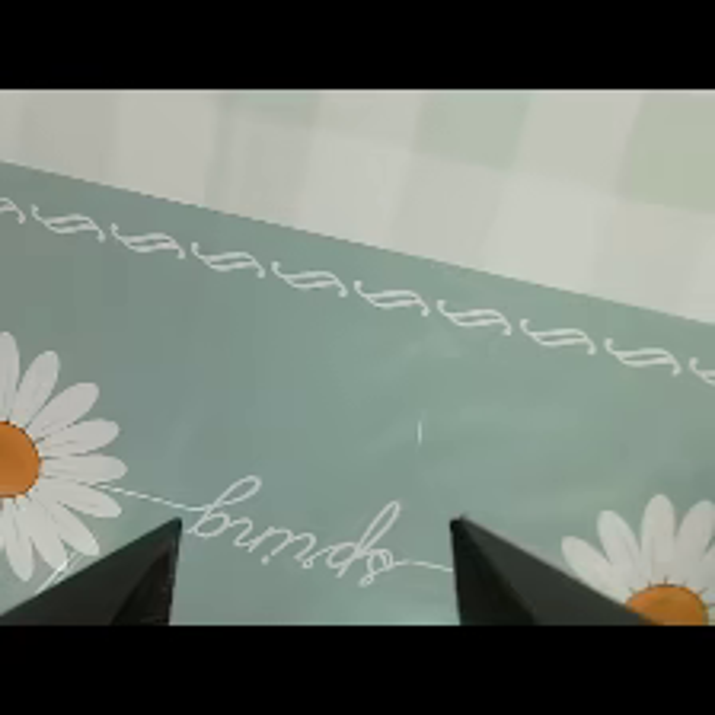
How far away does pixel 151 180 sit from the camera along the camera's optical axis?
0.980ft

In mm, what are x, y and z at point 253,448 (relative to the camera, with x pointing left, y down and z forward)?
(25, 22, 327)

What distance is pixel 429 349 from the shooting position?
30.7cm

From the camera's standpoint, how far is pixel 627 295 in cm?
29.2

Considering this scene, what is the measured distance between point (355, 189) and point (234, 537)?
0.164m

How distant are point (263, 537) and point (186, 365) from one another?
0.285 ft

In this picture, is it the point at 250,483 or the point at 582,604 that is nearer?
the point at 582,604

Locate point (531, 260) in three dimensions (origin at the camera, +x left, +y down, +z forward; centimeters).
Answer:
(-8.8, -5.5, 29.3)

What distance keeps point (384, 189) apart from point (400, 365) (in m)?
0.072

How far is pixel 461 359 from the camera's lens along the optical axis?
30.6cm

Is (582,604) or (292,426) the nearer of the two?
(582,604)

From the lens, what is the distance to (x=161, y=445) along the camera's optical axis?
33.1 centimetres

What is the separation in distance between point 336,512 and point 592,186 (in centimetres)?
17.1

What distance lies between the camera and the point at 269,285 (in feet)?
1.006

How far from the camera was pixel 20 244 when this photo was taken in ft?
1.024

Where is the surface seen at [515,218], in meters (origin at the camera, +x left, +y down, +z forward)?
(-0.081, -0.071, 0.289)

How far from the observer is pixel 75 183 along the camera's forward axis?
303 millimetres

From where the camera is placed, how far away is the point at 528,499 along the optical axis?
1.046ft

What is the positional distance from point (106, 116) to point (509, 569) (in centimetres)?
23.6

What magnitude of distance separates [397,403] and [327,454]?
0.039 metres

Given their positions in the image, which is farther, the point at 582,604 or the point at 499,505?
the point at 499,505
